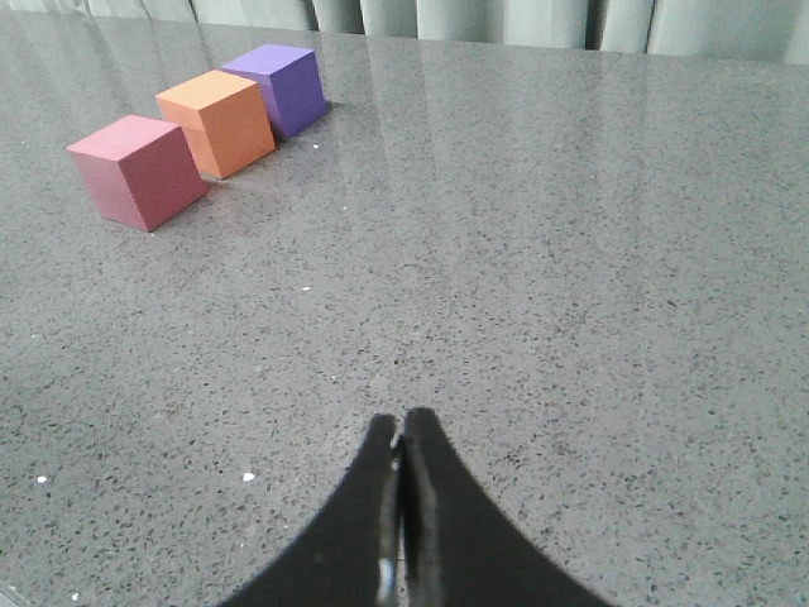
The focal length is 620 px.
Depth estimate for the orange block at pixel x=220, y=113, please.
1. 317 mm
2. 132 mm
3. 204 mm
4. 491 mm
4
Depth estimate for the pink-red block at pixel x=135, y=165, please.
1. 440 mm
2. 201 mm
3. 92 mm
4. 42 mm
1
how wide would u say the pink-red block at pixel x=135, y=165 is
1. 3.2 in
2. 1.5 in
1
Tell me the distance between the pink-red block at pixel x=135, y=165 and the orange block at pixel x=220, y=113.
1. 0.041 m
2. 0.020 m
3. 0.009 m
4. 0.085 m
4
